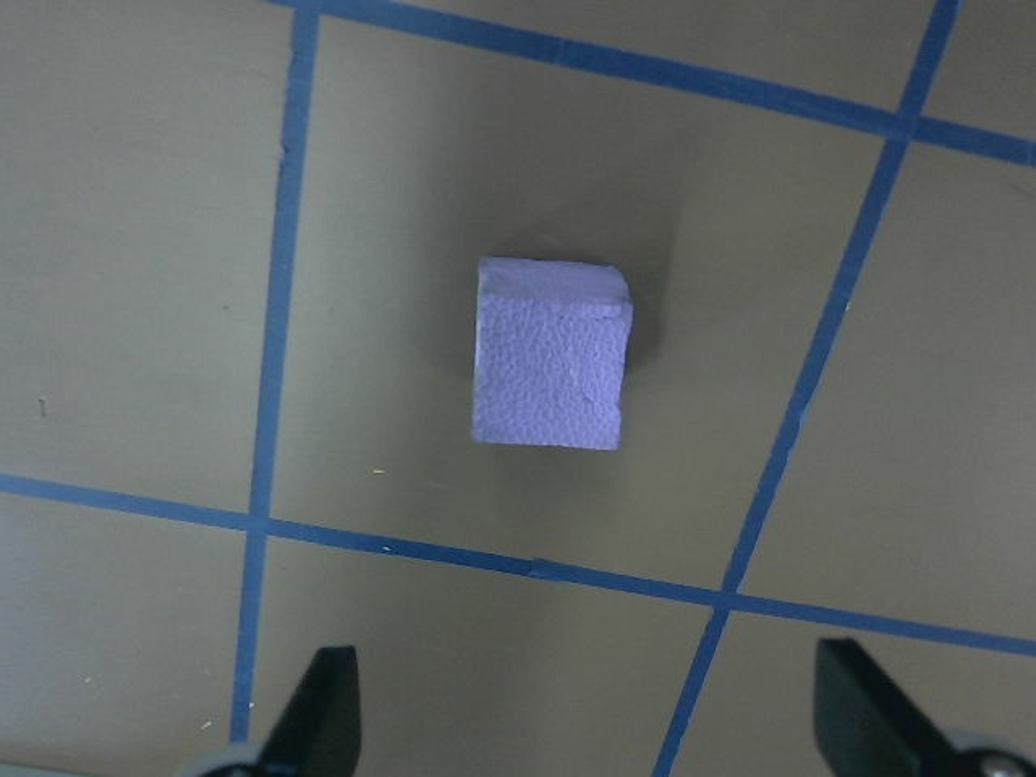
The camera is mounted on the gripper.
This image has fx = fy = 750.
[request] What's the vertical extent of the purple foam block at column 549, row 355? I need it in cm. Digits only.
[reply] 6.5
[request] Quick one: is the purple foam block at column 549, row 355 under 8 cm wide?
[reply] yes
